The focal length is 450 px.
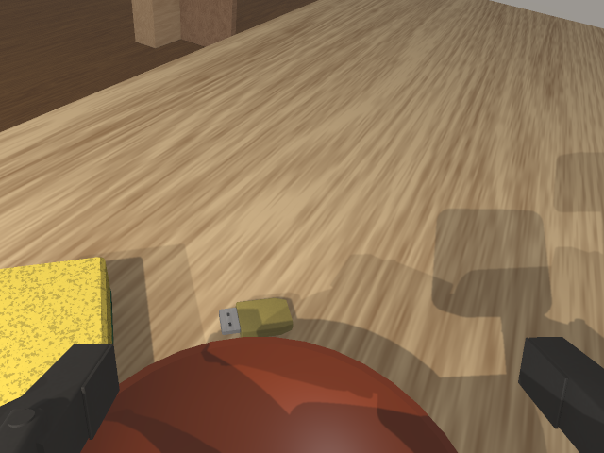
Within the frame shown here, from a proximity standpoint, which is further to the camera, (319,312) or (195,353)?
(319,312)

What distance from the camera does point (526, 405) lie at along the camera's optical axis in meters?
0.22

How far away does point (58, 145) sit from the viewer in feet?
1.09

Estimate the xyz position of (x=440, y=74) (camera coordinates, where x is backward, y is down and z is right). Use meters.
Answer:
(-0.564, -0.191, 0.173)

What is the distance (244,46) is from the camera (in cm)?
54.2

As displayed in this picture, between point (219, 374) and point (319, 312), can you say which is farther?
point (319, 312)

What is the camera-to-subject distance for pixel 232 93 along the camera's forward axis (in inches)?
17.27

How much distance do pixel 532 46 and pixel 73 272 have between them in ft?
2.52

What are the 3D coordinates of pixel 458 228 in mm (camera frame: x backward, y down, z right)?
(-322, 2, 111)

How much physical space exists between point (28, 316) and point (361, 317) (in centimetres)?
15.9

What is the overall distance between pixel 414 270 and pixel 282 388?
13.7cm

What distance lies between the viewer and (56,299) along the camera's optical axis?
195 millimetres

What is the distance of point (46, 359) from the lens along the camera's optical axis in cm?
17.4

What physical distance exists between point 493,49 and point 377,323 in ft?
1.95

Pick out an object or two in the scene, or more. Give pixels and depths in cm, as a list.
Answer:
- plug (257,318): 22.8 cm
- sponge (49,317): 18.8 cm

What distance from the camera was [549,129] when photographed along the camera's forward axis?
1.572 ft

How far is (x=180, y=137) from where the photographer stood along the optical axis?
1.195ft

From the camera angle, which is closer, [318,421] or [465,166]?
[318,421]
